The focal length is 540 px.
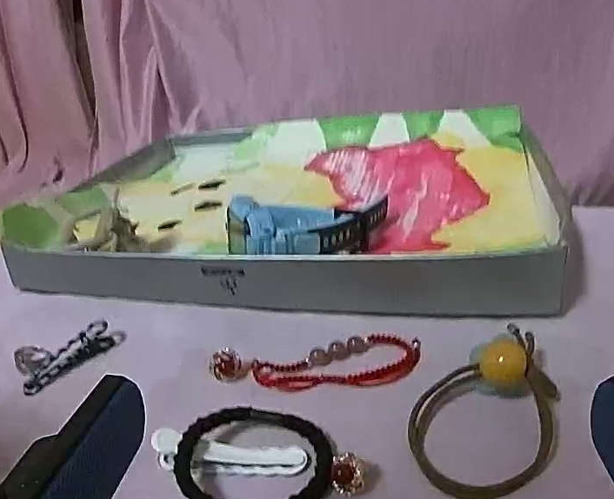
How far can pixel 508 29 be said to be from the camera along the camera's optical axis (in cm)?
92.2

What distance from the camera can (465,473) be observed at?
0.165 metres

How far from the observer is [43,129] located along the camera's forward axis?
5.248 ft

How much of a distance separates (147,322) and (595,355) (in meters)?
0.222

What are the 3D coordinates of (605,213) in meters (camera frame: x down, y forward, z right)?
(-0.023, 0.318, 0.199)

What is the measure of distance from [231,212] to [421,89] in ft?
2.692

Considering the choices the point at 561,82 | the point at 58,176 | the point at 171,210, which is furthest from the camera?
the point at 58,176

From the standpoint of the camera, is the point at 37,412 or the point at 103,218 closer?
the point at 37,412

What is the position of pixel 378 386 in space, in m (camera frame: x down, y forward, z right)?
(0.056, 0.213, 0.029)

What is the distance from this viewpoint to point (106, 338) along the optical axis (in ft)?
0.859

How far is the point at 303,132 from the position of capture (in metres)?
0.479

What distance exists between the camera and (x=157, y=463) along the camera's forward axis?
187 mm

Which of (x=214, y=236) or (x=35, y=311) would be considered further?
(x=214, y=236)

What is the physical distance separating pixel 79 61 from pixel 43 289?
1.319m

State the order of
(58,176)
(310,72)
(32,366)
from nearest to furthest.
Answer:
(32,366) → (310,72) → (58,176)

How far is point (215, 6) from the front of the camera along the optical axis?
1.025m

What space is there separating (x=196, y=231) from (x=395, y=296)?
0.179 metres

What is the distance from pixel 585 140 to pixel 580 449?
0.932 m

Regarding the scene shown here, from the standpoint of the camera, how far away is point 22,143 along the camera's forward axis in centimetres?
168.6

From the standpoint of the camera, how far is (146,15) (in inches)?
41.71

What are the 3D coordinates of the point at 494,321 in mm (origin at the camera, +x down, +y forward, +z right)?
(34, 238, 87)

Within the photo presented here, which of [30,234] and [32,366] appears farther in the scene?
[30,234]

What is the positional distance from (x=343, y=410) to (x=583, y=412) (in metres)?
0.093
